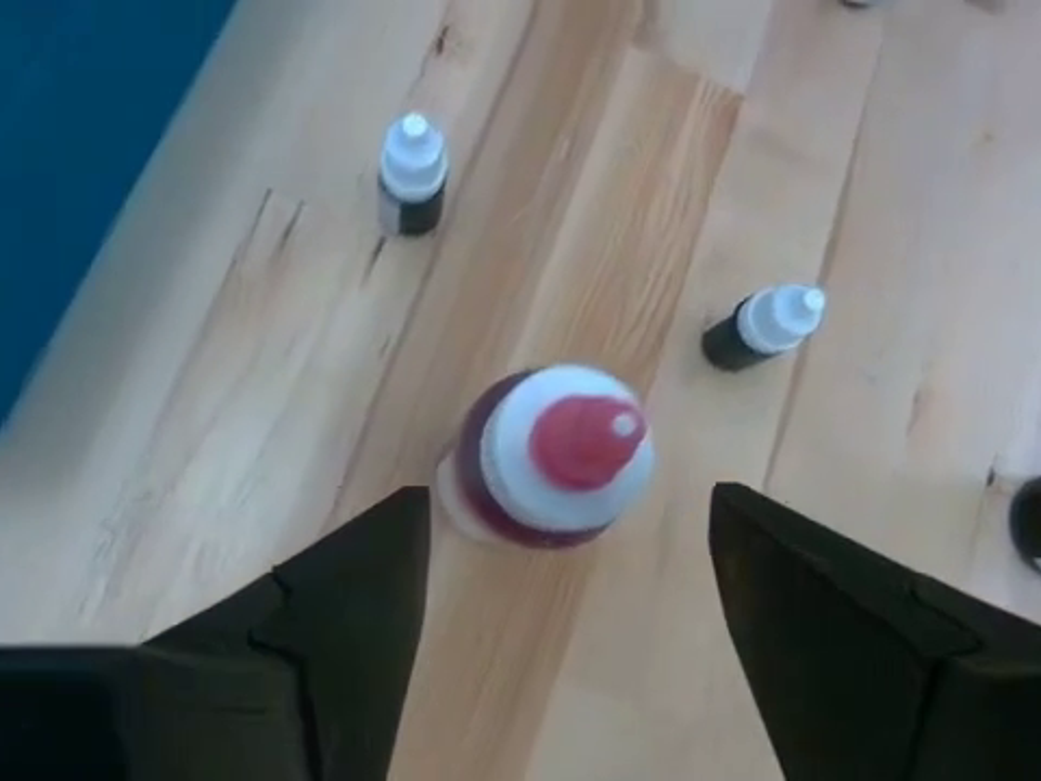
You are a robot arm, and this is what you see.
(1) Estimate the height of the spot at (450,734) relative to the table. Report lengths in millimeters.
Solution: 0 mm
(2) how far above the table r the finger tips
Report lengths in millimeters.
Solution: 101 mm
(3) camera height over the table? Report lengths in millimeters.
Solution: 209 mm
